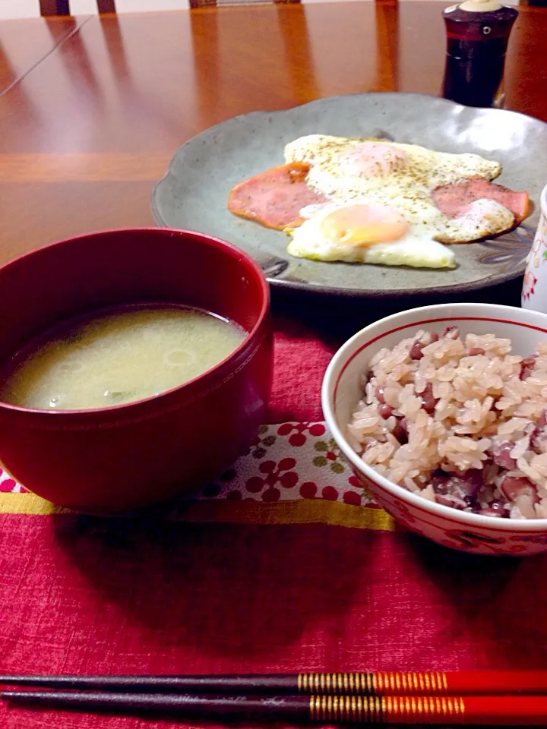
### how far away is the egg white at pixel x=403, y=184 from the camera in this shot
56.7 centimetres

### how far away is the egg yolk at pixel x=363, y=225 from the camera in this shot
51.2 centimetres

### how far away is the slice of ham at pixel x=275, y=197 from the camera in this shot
55.2 centimetres

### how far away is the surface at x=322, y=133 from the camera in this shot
62.5 centimetres

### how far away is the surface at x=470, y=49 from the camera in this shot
59.2 centimetres

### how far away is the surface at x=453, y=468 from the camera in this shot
36.2 centimetres

